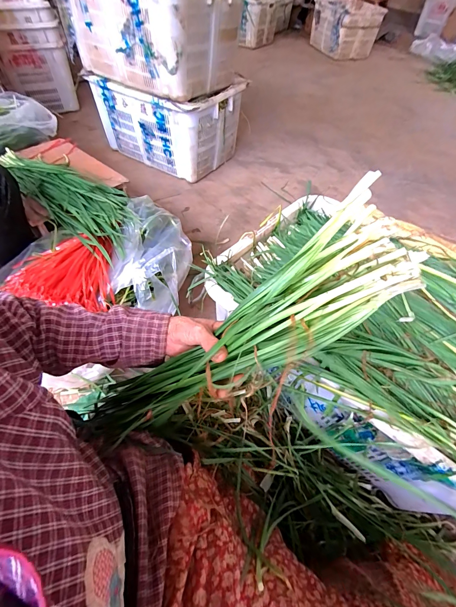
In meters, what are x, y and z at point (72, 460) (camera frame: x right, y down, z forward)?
(-0.135, 0.137, 0.252)

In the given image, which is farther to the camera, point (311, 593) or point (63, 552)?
point (311, 593)

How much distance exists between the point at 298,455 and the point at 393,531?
29.3cm

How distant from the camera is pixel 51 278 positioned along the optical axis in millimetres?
738

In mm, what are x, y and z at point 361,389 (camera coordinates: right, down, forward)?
(215, 139, 469)

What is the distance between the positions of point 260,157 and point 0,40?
1.370 metres

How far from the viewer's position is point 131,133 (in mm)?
1410

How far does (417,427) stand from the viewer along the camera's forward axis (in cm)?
43.8

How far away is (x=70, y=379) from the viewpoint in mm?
739

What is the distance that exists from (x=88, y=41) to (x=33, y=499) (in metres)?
1.495

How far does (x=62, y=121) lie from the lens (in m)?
1.775

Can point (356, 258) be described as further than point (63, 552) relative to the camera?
Yes

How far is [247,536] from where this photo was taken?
0.419 metres

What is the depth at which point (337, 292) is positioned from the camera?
0.282m

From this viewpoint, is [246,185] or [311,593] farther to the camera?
[246,185]

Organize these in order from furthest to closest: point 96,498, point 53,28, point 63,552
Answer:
point 53,28
point 96,498
point 63,552

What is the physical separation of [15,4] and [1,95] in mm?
587

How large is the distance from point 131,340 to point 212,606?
0.311 meters

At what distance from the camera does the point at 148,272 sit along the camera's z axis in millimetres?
779

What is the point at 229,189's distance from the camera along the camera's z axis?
4.860ft

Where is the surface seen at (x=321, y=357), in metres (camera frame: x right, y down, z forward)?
(0.157, 0.091, 0.489)

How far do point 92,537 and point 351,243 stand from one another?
34.8 cm

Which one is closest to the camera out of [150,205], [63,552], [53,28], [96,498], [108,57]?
[63,552]
